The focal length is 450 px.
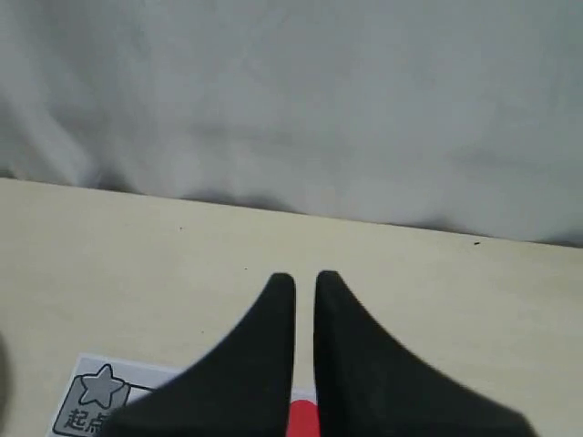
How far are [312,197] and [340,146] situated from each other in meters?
0.090

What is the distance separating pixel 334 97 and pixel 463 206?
207 mm

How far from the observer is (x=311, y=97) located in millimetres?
431

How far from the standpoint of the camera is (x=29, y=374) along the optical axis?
1.376ft

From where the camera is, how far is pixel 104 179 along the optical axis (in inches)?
22.53

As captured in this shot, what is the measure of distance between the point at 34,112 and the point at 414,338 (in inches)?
18.59

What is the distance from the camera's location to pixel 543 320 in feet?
1.542

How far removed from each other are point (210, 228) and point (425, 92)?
28.5 centimetres

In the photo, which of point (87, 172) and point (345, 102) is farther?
point (87, 172)

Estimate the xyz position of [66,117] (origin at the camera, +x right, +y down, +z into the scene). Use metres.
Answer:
(-0.246, -0.091, 0.499)

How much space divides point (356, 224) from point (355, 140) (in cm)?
12.5

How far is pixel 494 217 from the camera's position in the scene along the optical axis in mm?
522

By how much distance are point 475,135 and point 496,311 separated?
0.188 m

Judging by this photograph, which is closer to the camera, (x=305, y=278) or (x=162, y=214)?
(x=305, y=278)

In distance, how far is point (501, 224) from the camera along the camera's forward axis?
1.738 ft

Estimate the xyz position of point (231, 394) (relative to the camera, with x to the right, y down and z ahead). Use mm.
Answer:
(-8, 27, 62)

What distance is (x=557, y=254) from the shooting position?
52.6 centimetres

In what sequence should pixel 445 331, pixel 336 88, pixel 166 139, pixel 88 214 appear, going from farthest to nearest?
pixel 88 214, pixel 166 139, pixel 445 331, pixel 336 88

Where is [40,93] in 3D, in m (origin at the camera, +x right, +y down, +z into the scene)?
(-0.262, -0.112, 0.476)

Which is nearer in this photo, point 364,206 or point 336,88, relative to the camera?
point 336,88

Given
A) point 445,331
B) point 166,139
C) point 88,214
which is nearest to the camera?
point 445,331

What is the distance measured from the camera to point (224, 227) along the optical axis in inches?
21.19

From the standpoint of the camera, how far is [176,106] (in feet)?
1.519
